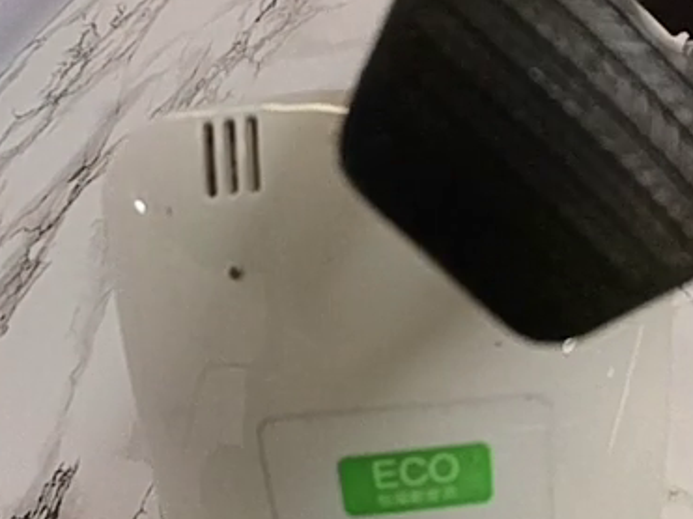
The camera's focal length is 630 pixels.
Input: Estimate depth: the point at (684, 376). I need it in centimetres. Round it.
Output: 20
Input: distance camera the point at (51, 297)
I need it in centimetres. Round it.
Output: 31
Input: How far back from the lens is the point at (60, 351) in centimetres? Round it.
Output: 29
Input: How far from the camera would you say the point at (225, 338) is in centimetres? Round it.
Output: 6
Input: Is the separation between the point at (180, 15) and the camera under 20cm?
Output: No.
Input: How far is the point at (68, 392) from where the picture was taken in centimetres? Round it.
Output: 28
